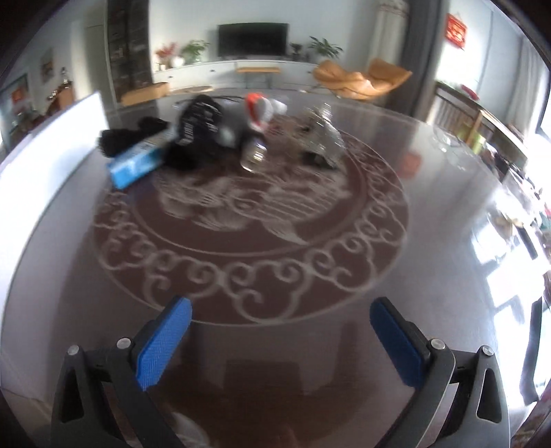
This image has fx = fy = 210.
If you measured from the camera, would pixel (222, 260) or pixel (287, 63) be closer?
Pixel (222, 260) is nearer the lens.
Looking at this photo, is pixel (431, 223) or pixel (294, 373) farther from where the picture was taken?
Pixel (431, 223) is deeper.
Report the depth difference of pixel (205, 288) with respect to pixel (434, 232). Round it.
Just about -2 in.
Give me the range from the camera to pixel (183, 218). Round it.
Somewhere near 7 in.
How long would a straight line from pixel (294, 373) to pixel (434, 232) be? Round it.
That's roughly 8 in.
